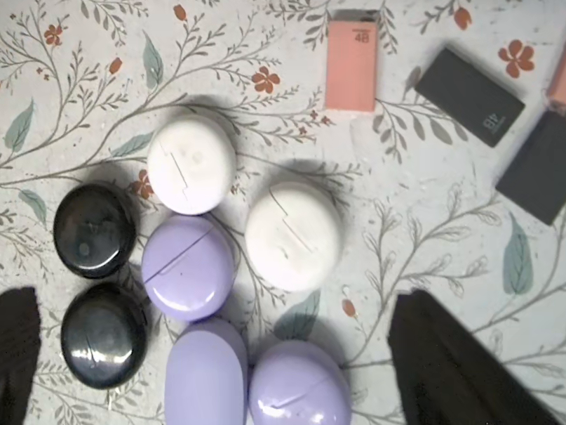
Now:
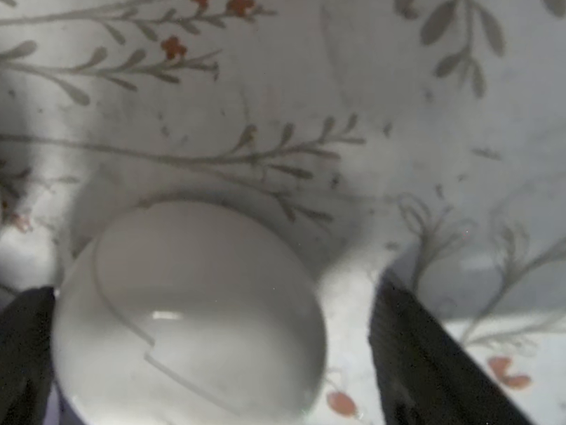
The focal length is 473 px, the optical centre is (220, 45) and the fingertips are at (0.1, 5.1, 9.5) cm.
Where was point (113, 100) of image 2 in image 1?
[279, 145]
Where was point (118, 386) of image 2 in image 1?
[269, 232]
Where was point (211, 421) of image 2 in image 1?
[301, 255]
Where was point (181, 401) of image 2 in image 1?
[291, 243]
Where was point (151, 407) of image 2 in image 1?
[280, 245]
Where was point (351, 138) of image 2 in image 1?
[357, 172]
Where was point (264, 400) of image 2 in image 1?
[321, 250]
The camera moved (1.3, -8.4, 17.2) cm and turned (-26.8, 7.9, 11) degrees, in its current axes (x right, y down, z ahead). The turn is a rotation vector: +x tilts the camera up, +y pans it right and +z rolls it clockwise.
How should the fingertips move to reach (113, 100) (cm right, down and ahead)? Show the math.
Same point in image 1: (279, 145)
Lens distortion: small, but non-square pixels can throw off triangulation
Estimated depth: about 8.5 cm
Right of the camera = (x - centre x) * depth / focal length = (113 - 220) * 8.5 / 473 = -1.9 cm
Down from the camera = (y - centre y) * depth / focal length = (100 - 45) * 8.5 / 473 = 1.0 cm
Offset = (right, down, depth) - fingertips = (-1.9, 1.0, 8.5) - (0.1, 5.1, 9.5) = (-2.0, -4.1, -1.0) cm
If I closed now, would that point be between the fingertips? no
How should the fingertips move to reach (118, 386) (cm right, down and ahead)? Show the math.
Same point in image 1: (269, 232)
Lens distortion: small
Corrected for the turn = (269, 232) rotated by (26.8, -7.9, -11) degrees = (214, -3)
Disparity in y = -3 - 386 = -389 px
Pixels from centre = -3 - 45 = -48 px
Depth = (focal length * move down - pixels from centre * move ahead) / disparity = (473 * (-8.4) - (-48) * 17.2) / (-389) = (-3973.2 - (-825.6)) / (-389) = -3147.6 / (-389) = 8.1 cm
Right of the camera: about -1.7 cm
Down from the camera: about 5.4 cm
Offset = (right, down, depth) - fingertips = (-1.7, 5.4, 8.1) - (0.1, 5.1, 9.5) = (-1.8, 0.3, -1.4) cm
If I closed now, would that point be between the fingertips? yes
